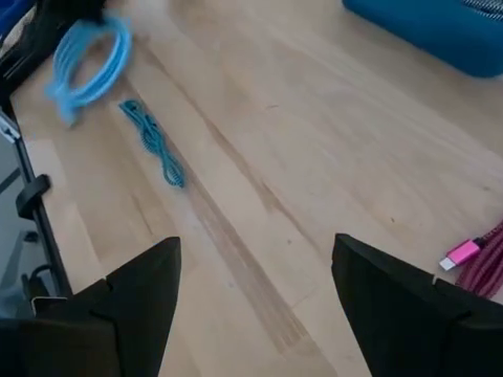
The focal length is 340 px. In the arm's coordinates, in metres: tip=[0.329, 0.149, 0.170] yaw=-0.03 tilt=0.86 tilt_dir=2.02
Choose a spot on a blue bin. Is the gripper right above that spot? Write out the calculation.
Blue bin: at (482, 45)
Where the gripper would land: (348, 292)
Gap right in the image ≈ 0.115 m
Gap up in the image ≈ 0.158 m
Image right, in the arm's axes = (cos(yaw), sin(yaw)) = (cos(-0.03), sin(-0.03)) = (1.000, -0.030)
Image up, in the arm's axes = (-sin(yaw), cos(yaw)) = (0.030, 1.000)
Move = gap right · image right + gap up · image up = 0.115 · (1.000, -0.030) + 0.158 · (0.030, 1.000) = (0.120, 0.155) m
Target = tip + move = (0.329, 0.149) + (0.120, 0.155) = (0.449, 0.304) m
Distance to move = √(0.120² + 0.155²) = 0.196 m
Lined up (within 0.02 m)? 0.196 ≥ 0.02, so no
